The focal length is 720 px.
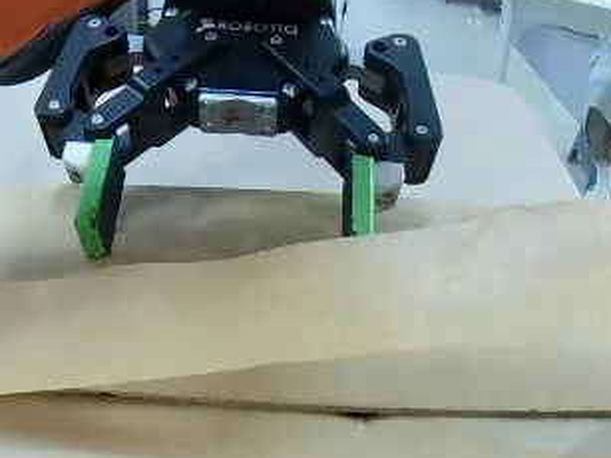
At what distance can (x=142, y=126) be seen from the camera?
26.6 cm

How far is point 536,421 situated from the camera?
198 millimetres

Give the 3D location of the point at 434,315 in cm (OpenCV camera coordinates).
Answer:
(3.4, 2.2, 18.5)

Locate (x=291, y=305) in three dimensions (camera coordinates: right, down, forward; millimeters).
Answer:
(-4, 21, 195)

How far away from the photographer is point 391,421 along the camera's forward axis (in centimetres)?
19.9

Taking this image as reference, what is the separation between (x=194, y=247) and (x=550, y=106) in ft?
9.738

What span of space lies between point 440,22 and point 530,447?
3945 mm

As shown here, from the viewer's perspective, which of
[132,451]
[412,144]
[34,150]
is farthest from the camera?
[34,150]

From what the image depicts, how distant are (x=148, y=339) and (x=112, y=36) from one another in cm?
14.5

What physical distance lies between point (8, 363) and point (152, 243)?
0.093m

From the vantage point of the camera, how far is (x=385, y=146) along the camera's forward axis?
0.848ft

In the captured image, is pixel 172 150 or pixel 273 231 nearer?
pixel 273 231

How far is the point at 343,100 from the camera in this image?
0.269 m

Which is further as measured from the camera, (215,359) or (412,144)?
(412,144)

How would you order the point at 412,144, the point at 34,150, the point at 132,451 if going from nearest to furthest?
the point at 132,451
the point at 412,144
the point at 34,150

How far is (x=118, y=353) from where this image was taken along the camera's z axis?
0.626ft

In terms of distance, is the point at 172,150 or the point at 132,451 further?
the point at 172,150

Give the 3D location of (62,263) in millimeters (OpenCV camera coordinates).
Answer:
(-89, 12, 254)

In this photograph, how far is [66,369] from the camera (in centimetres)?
18.8

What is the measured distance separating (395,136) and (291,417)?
0.378 feet

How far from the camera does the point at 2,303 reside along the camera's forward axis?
8.28 inches

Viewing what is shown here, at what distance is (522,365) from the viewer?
0.220m

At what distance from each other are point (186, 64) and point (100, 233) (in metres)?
0.075
